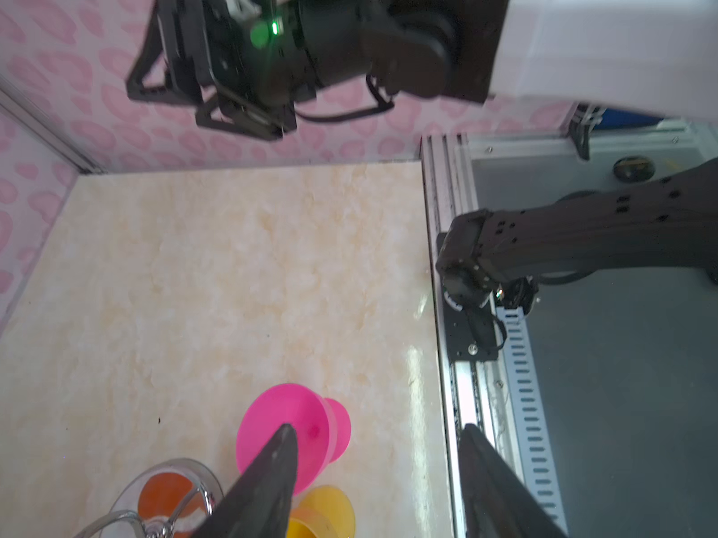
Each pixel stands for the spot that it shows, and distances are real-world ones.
1. Between the point at x=433, y=128 and the point at x=445, y=59, how far is it?
Roughly 478mm in a straight line.
2. Can you estimate how far the point at x=141, y=226 is from the point at x=352, y=459?
That's roughly 534mm.
3. Is the camera closer to the point at x=352, y=459 than to the point at x=433, y=128?
Yes
4. The point at x=300, y=434 — depth?
269mm from the camera.
